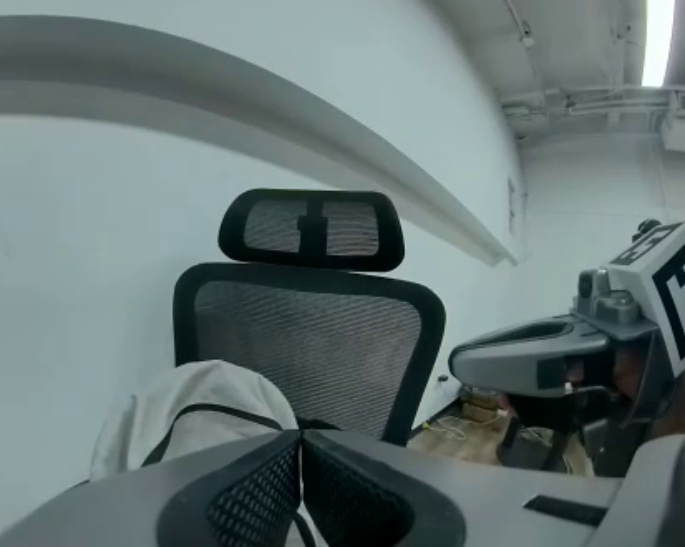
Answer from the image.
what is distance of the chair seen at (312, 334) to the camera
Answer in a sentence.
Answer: The camera depth at the chair seen at (312, 334) is 44.0 centimetres.
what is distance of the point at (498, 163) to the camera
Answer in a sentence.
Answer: The camera depth at the point at (498, 163) is 188.1 centimetres.
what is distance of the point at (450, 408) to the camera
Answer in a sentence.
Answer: The camera depth at the point at (450, 408) is 178.2 centimetres.
